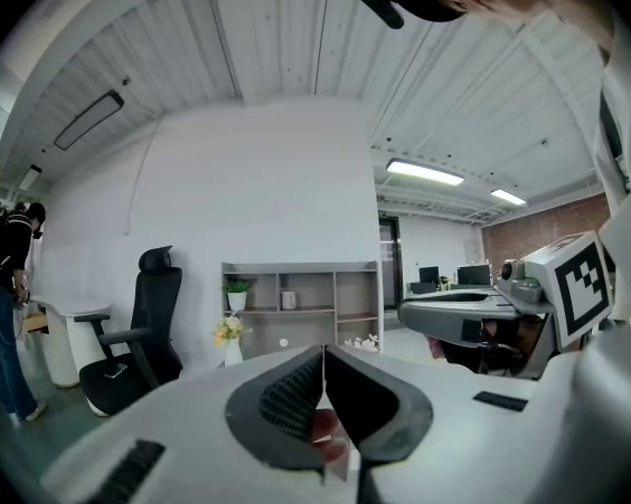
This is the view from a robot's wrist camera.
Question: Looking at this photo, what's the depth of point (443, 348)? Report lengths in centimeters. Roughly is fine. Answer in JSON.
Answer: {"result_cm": 13}

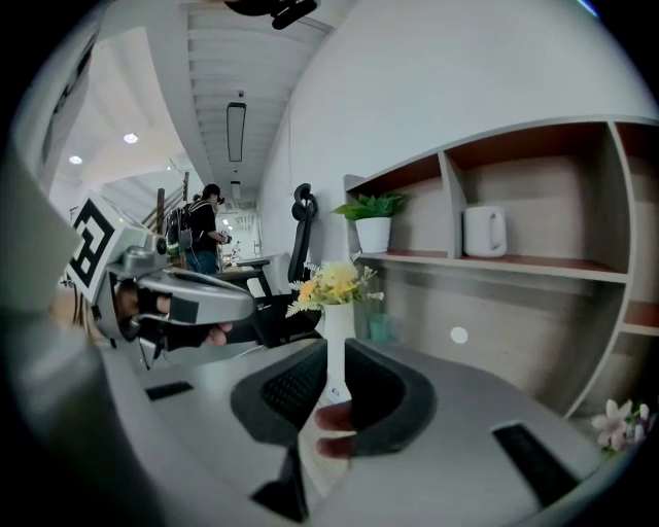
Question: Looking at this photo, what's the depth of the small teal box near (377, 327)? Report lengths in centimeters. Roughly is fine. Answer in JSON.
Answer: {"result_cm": 51}

